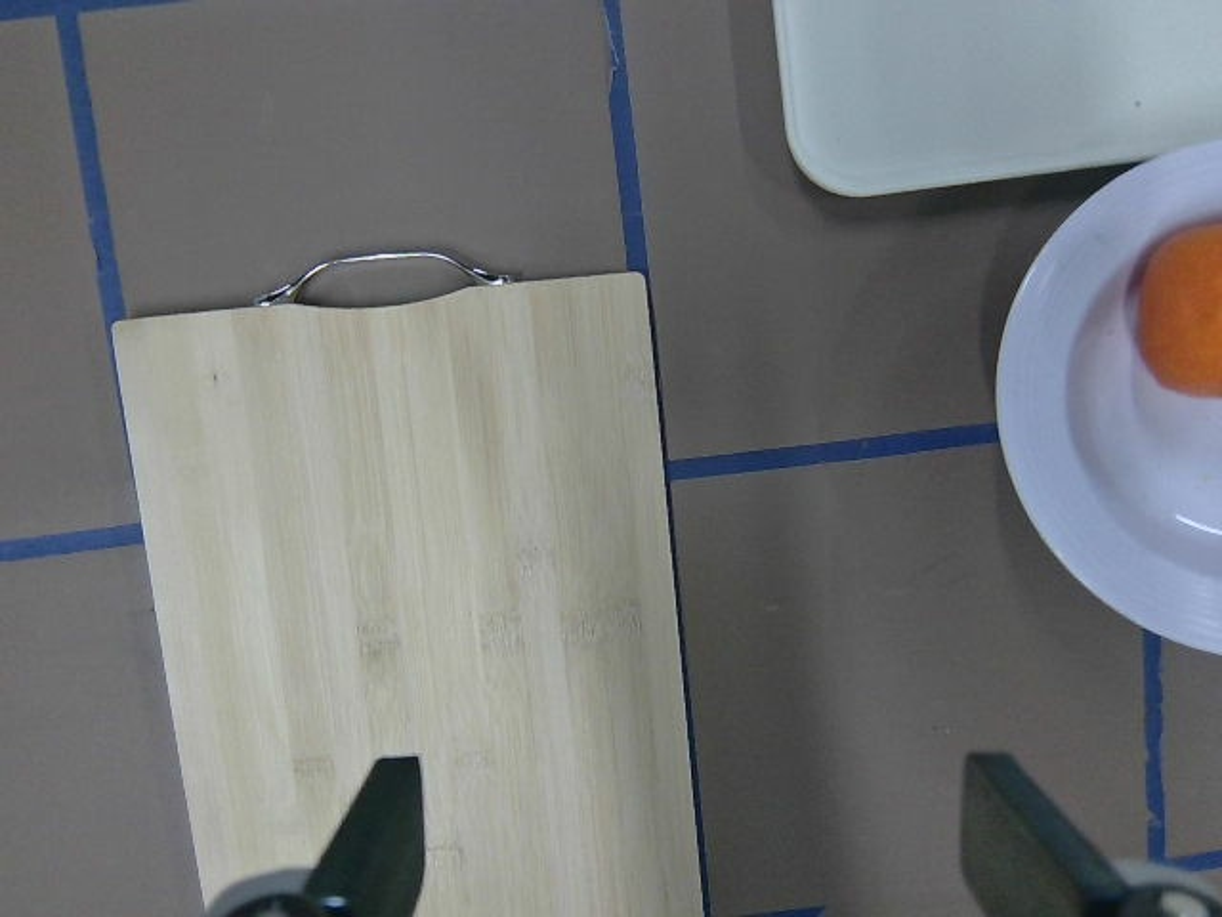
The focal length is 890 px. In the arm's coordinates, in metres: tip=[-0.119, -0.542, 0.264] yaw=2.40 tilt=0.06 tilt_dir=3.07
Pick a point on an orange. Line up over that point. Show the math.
Orange: at (1180, 285)
Where the gripper would land: (621, 539)
Offset right in the picture: about 0.240 m
Offset up in the picture: about 0.111 m
Picture right, in the arm's axes = (cos(yaw), sin(yaw)) = (cos(2.40), sin(2.40)) = (-0.737, 0.675)
Picture up, in the arm's axes = (-sin(yaw), cos(yaw)) = (-0.675, -0.737)
Move = offset right * picture right + offset up * picture up = 0.240 * (-0.737, 0.675) + 0.111 * (-0.675, -0.737) = (-0.252, 0.080) m
Goal = tip + move = (-0.119, -0.542) + (-0.252, 0.080) = (-0.371, -0.462) m
Distance to move = sqrt((-0.252)^2 + 0.080^2) = 0.264 m
Already lined up (within 0.02 m)? 0.264 >= 0.02, so no
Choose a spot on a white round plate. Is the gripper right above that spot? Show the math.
White round plate: at (1114, 457)
Where the gripper would land: (621, 539)
Offset right in the picture: about 0.237 m
Offset up in the picture: about 0.034 m
Picture right, in the arm's axes = (cos(yaw), sin(yaw)) = (cos(2.40), sin(2.40)) = (-0.737, 0.675)
Picture up, in the arm's axes = (-sin(yaw), cos(yaw)) = (-0.675, -0.737)
Move = offset right * picture right + offset up * picture up = 0.237 * (-0.737, 0.675) + 0.034 * (-0.675, -0.737) = (-0.198, 0.135) m
Goal = tip + move = (-0.119, -0.542) + (-0.198, 0.135) = (-0.317, -0.407) m
Distance to move = sqrt((-0.198)^2 + 0.135^2) = 0.240 m
Lined up (within 0.02 m)? 0.240 >= 0.02, so no
